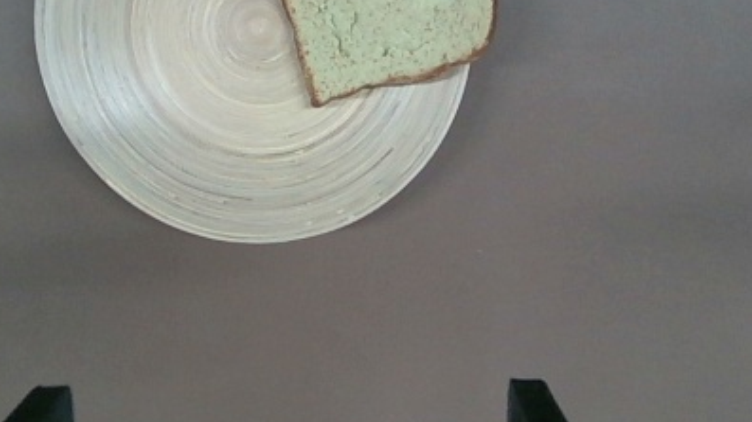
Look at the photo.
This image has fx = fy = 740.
**Is the gripper to the left or right of the pale wooden plate located at column 184, row 35 in the image?**
Right.

**Relative to the bread, is the gripper on the right?**
Nope.

**I need the gripper to get closer to the bread. In the image, should it go down or up?**
Up.

